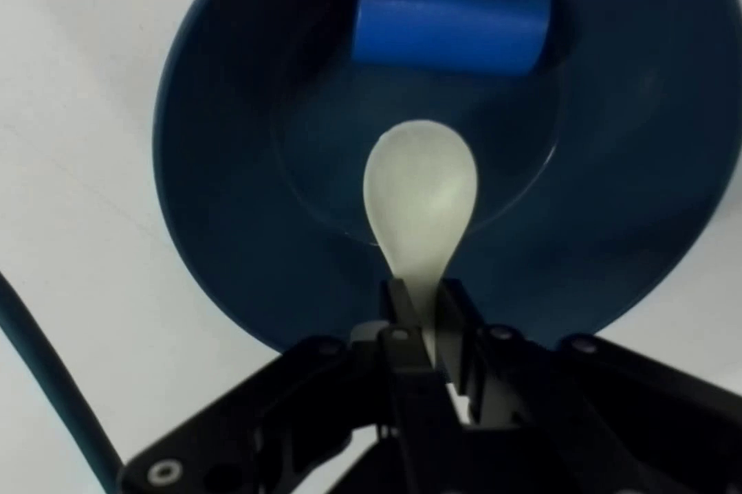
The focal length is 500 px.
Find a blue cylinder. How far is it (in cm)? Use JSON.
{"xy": [478, 36], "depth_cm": 16.0}
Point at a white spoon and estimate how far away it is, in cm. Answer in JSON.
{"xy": [420, 175], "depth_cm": 17.1}
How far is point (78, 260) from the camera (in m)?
0.253
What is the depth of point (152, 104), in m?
0.205
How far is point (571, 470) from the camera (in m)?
0.078
